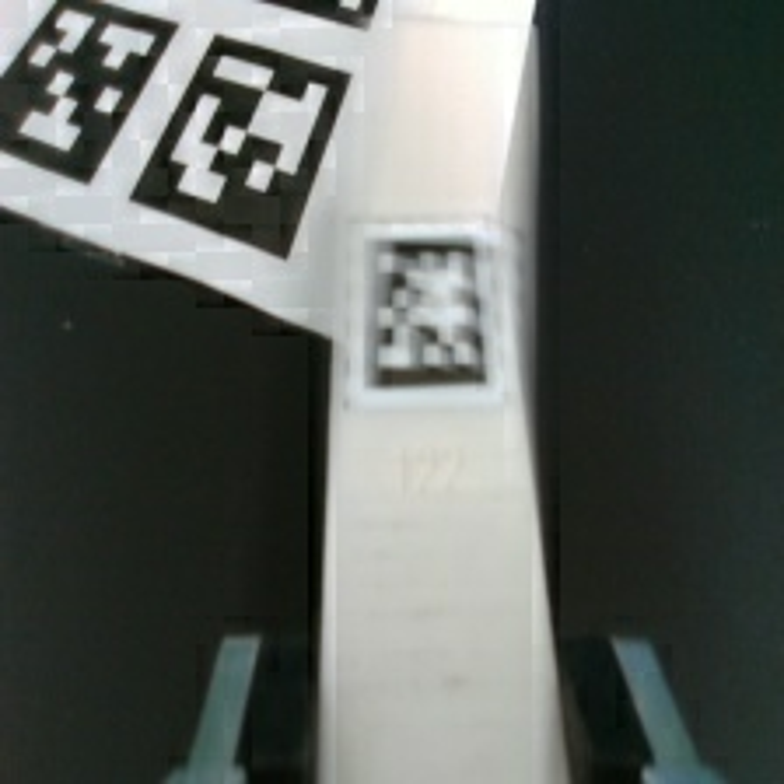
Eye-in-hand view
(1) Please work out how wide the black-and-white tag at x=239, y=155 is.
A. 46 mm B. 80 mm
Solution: A
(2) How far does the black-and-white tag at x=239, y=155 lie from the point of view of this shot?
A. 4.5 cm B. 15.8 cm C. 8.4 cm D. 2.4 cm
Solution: B
